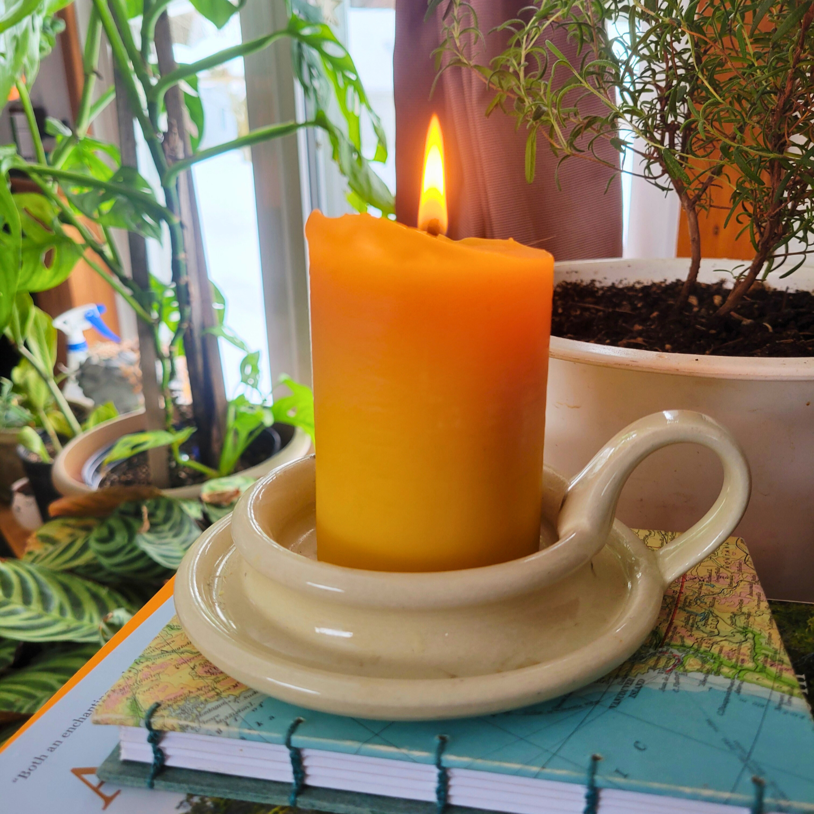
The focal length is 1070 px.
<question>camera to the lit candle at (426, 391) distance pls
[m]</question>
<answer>0.331 m.</answer>
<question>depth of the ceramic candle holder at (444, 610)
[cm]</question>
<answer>32.7 cm.</answer>
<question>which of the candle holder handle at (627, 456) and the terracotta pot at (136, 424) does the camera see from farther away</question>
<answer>The terracotta pot.</answer>
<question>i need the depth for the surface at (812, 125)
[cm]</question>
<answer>38.3 cm.</answer>
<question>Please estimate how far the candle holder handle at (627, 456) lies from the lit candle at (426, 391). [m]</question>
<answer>0.071 m.</answer>
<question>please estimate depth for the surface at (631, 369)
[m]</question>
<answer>0.403 m.</answer>
